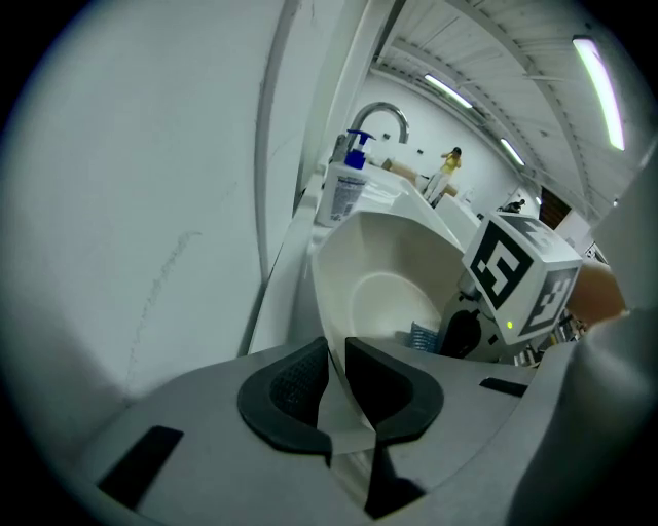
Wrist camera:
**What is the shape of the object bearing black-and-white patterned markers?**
A cube

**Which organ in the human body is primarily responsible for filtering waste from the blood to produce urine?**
The kidneys filter waste from the blood to produce urine.

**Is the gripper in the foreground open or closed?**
Slightly open

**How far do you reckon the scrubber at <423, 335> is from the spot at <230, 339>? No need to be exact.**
22 cm

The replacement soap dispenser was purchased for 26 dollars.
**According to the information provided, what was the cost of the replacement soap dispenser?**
The replacement soap dispenser cost 26 dollars.

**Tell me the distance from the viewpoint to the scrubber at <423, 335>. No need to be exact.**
19 cm

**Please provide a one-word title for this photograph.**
Washing

